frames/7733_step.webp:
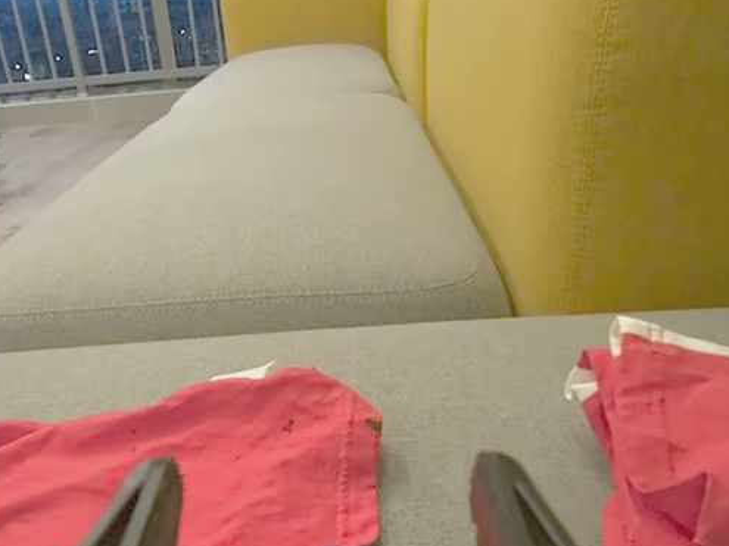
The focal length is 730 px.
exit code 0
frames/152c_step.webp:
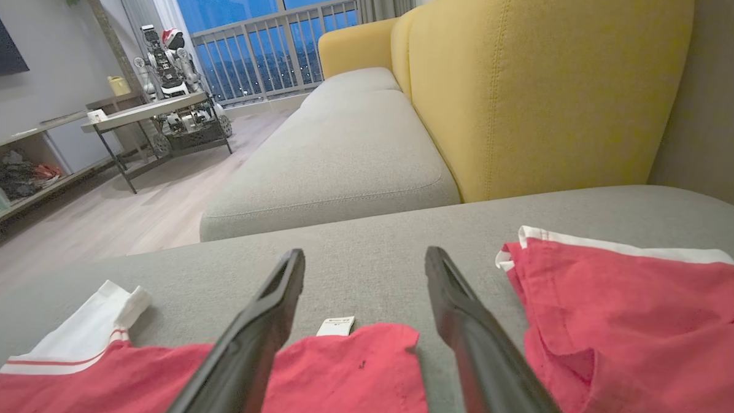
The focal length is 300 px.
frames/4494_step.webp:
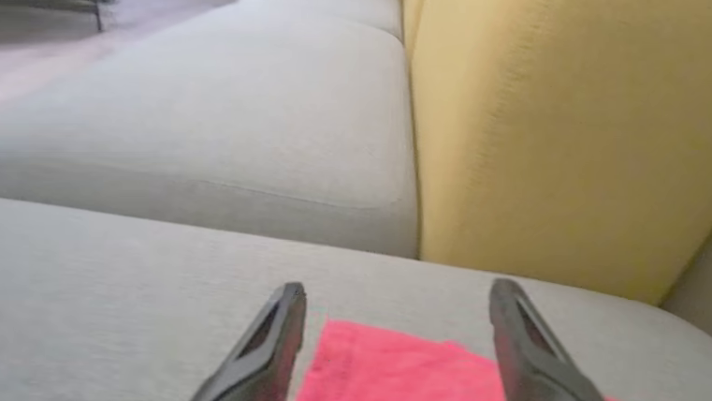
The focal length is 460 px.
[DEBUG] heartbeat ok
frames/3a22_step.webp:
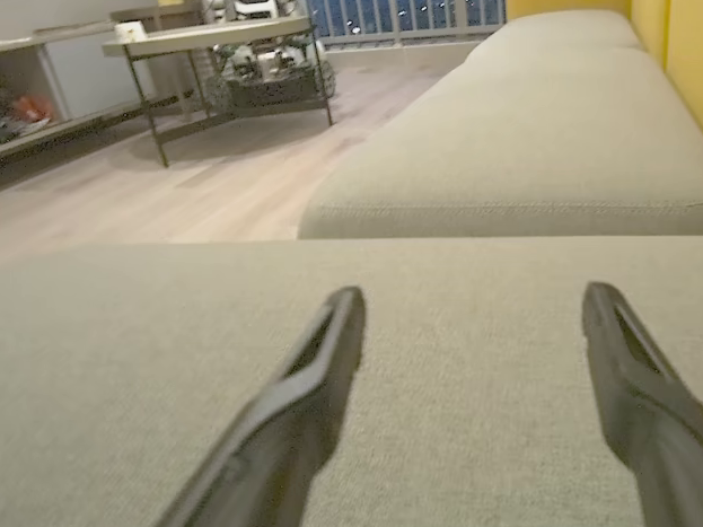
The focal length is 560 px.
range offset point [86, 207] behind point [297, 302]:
154 centimetres
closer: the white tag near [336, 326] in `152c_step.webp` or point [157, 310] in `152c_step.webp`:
The white tag near [336, 326] in `152c_step.webp`
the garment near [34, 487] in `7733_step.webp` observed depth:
29 centimetres
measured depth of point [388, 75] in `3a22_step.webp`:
312 centimetres
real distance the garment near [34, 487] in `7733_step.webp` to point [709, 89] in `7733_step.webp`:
49 centimetres
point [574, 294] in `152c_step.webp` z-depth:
20 centimetres
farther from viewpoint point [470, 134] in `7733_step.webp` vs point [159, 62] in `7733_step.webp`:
Point [159, 62] in `7733_step.webp`
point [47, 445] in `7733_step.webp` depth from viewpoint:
32 centimetres
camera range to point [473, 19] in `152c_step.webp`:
46 centimetres
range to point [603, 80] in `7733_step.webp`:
54 centimetres
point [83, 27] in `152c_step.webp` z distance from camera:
242 centimetres
